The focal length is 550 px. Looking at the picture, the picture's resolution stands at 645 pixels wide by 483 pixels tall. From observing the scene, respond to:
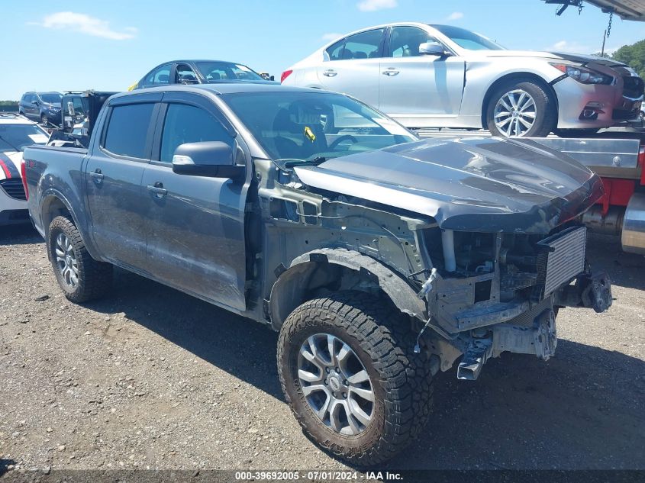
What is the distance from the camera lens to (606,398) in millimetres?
3529

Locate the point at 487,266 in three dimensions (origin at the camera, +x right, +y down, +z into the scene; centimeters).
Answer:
(84, 13, 279)

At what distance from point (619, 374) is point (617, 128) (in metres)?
3.77

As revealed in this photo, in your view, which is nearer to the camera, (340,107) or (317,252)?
(317,252)

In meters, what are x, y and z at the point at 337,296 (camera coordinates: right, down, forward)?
(0.08, 0.29, 2.93)

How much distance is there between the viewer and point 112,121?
4.68 metres

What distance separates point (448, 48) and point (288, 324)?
494 cm

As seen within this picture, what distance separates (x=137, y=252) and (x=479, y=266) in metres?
2.62

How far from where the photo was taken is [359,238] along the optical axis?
111 inches

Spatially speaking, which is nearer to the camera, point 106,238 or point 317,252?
point 317,252

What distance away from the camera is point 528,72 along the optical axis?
590cm

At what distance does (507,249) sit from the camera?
288cm

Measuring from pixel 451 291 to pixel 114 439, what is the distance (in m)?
2.13

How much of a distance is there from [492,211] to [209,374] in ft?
7.79

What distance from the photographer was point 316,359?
2963mm

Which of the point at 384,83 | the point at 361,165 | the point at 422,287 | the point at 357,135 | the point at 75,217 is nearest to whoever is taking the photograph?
the point at 422,287

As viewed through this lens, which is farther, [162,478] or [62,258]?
[62,258]

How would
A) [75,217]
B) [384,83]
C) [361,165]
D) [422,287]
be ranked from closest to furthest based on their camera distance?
1. [422,287]
2. [361,165]
3. [75,217]
4. [384,83]

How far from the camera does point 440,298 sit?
257cm

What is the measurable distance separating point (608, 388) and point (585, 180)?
1.43m

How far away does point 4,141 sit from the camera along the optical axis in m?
9.30

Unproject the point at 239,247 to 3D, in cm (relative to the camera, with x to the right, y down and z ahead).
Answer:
(-50, 4, 333)

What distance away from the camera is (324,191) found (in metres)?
2.98
